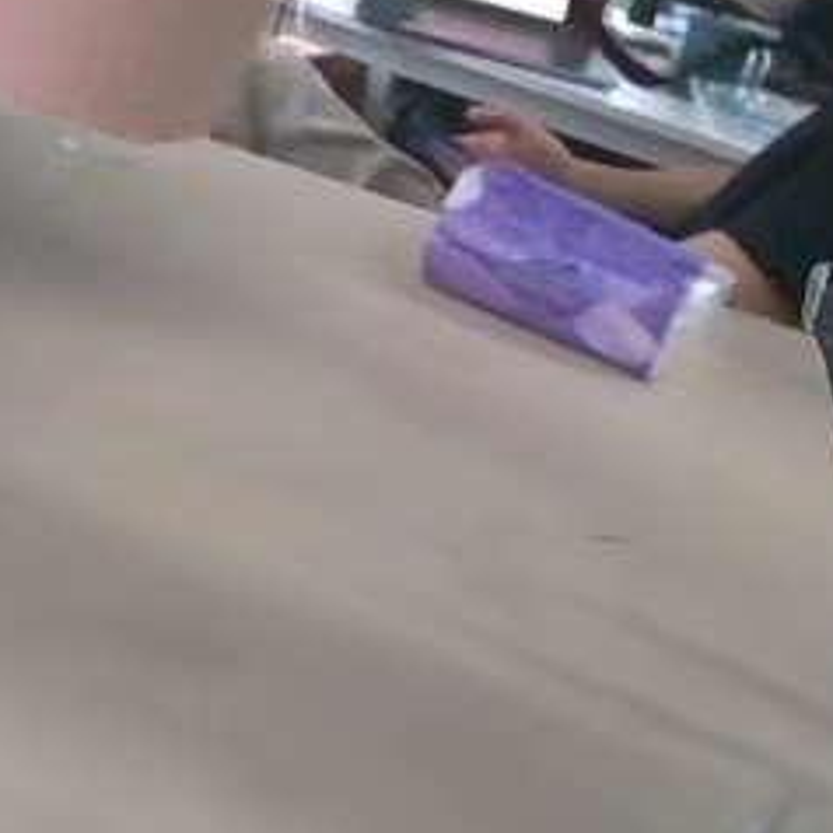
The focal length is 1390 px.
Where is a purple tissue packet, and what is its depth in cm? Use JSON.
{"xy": [547, 260], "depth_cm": 65.5}
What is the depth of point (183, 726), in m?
0.32
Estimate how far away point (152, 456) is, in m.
0.43
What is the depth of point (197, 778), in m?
0.31
